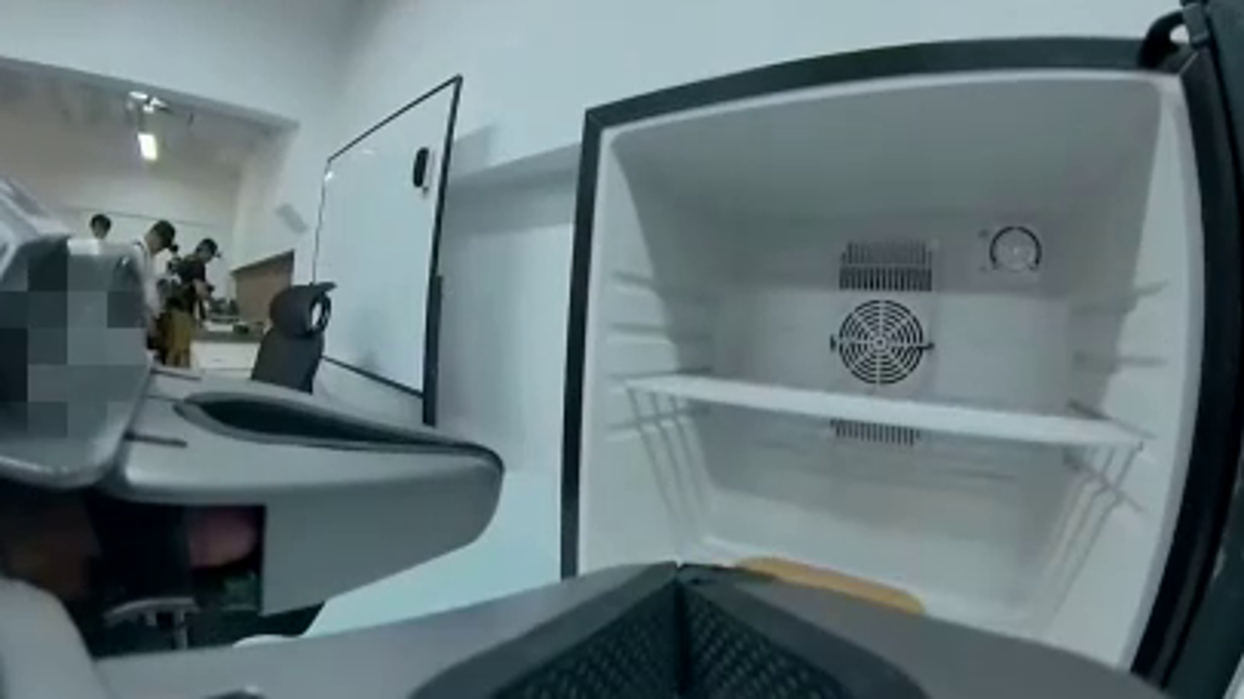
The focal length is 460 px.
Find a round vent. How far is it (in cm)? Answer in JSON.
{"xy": [880, 344], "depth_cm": 42.1}
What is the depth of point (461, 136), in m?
1.377
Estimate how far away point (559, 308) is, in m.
1.315
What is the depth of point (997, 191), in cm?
33.0
